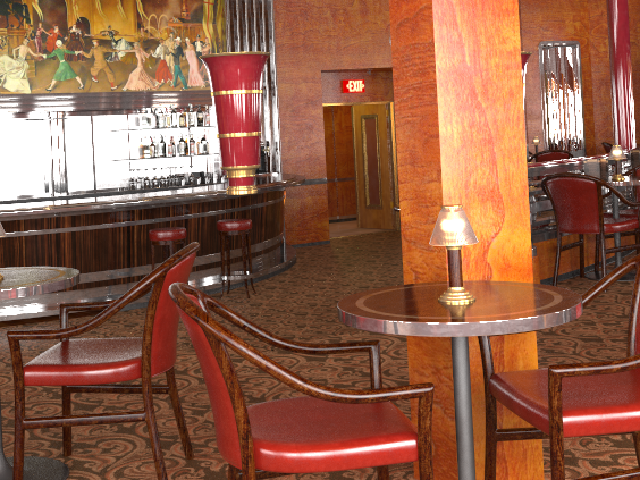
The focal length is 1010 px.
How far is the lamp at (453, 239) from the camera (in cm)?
267.4
